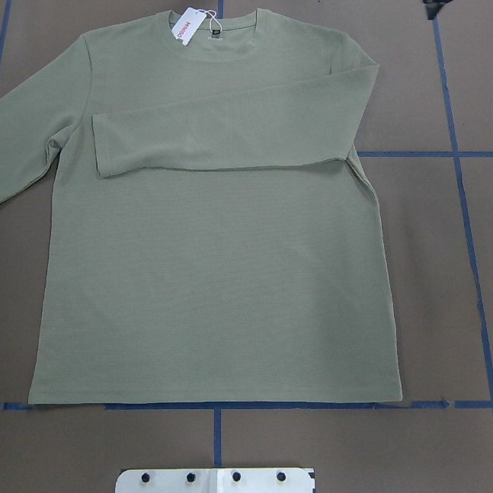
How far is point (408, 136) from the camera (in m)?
0.913
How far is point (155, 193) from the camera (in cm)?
86.6
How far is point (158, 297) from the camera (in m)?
0.811
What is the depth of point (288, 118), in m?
0.920
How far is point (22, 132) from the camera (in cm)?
90.3
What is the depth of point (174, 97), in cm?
93.4
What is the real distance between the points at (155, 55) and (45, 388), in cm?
59.2
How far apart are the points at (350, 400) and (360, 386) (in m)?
0.023
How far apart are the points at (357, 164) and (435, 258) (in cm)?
19.5
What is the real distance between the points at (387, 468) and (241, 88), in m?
0.640
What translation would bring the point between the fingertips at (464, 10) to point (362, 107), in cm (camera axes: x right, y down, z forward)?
-6.8, 7.0, 24.8
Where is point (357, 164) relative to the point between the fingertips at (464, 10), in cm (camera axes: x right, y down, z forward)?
-8.4, 17.1, 21.6
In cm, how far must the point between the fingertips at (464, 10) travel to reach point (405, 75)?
29.4
